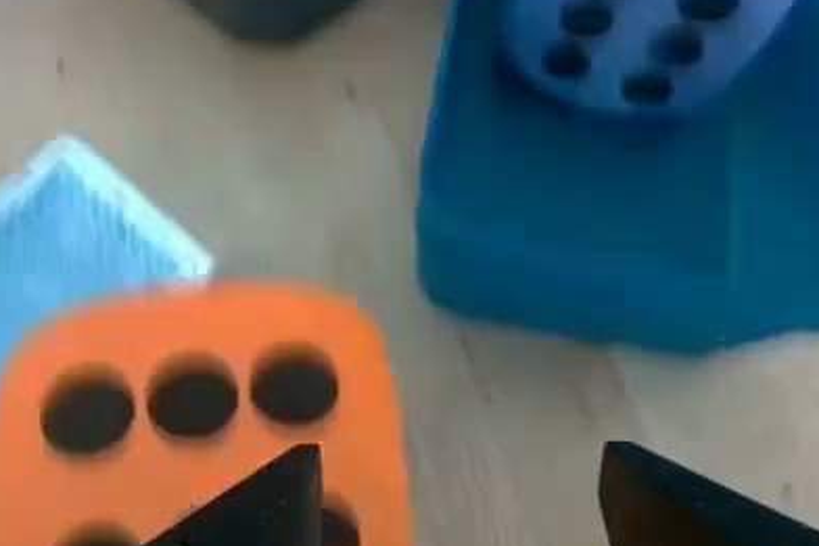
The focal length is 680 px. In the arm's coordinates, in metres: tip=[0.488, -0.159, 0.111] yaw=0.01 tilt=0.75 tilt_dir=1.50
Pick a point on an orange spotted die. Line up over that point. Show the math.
Orange spotted die: at (193, 475)
Where the gripper would land: (403, 541)
Offset right in the image: about -0.046 m
Offset up in the image: about 0.001 m
Image right, in the arm's axes = (cos(yaw), sin(yaw)) = (cos(0.01), sin(0.01)) = (1.000, 0.010)
Image up, in the arm's axes = (-sin(yaw), cos(yaw)) = (-0.010, 1.000)
Move = offset right * image right + offset up * image up = -0.046 * (1.000, 0.010) + 0.001 * (-0.010, 1.000) = (-0.046, 0.001) m
Target = tip + move = (0.488, -0.159) + (-0.046, 0.001) = (0.442, -0.158) m
Length of the move = sqrt((-0.046)^2 + 0.001^2) = 0.046 m
Lined up before moving (within 0.02 m)? 0.046 >= 0.02, so no
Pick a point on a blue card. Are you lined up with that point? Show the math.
Blue card: at (15, 316)
Where the gripper would land: (403, 541)
Offset right in the image: about -0.112 m
Offset up in the image: about 0.057 m
Image right, in the arm's axes = (cos(yaw), sin(yaw)) = (cos(0.01), sin(0.01)) = (1.000, 0.010)
Image up, in the arm's axes = (-sin(yaw), cos(yaw)) = (-0.010, 1.000)
Move = offset right * image right + offset up * image up = -0.112 * (1.000, 0.010) + 0.057 * (-0.010, 1.000) = (-0.113, 0.056) m
Target = tip + move = (0.488, -0.159) + (-0.113, 0.056) = (0.375, -0.103) m
Length of the move = sqrt((-0.113)^2 + 0.056^2) = 0.126 m
Lined up (within 0.02 m)? 0.126 >= 0.02, so no
